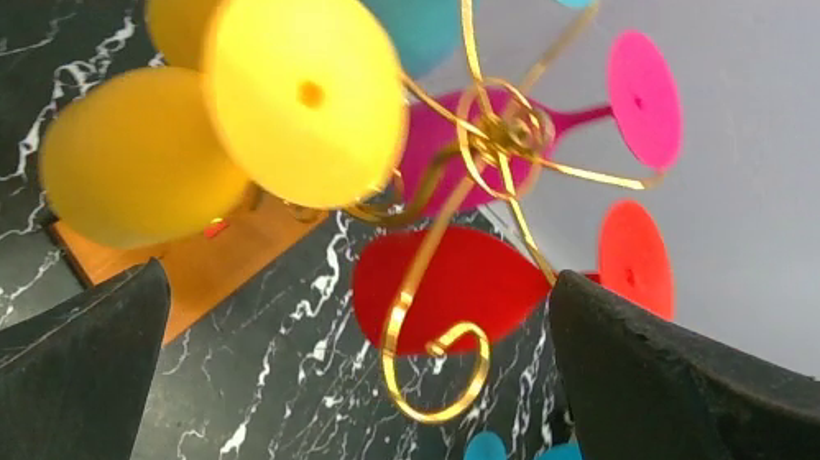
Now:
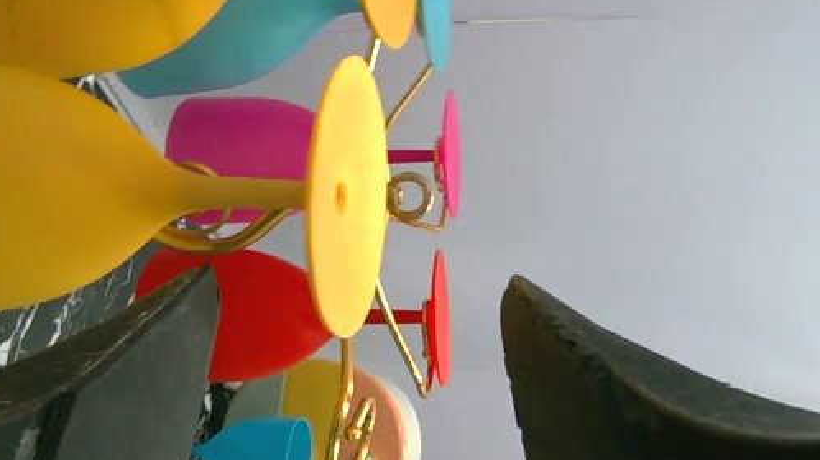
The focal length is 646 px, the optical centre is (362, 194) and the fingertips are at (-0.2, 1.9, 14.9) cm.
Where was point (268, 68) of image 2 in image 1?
[437, 56]
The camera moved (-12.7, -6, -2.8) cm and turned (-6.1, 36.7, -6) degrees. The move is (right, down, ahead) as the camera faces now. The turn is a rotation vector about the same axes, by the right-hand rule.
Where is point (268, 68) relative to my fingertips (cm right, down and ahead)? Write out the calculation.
Same point in image 1: (437, 56)
Lens distortion: small
With the camera's turn undone = (437, 56) rotated by (6.1, -36.7, 6) degrees = (6, -60)
Disparity in x = 6 - 268 = -262 px
Pixels from centre = 6 - 362 = -356 px
Depth = (focal length × move right - pixels from centre × move ahead) / disparity = (646 × (-12.7) - (-356) × (-2.8)) / (-262) = (-8204.2 - 996.8) / (-262) = -9201 / (-262) = 35.1 cm
Right of the camera = (x - centre x) × depth / focal length = (268 - 362) × 35.1 / 646 = -5.1 cm
Down from the camera = (y - centre y) × depth / focal length = (68 - 194) × 35.1 / 646 = -6.8 cm
From the fingertips = (right, down, depth) - fingertips = (-5.1, -6.8, 35.1) - (-0.2, 1.9, 14.9) = (-4.9, -8.7, 20.2) cm
Is that point where the fingertips would close? no
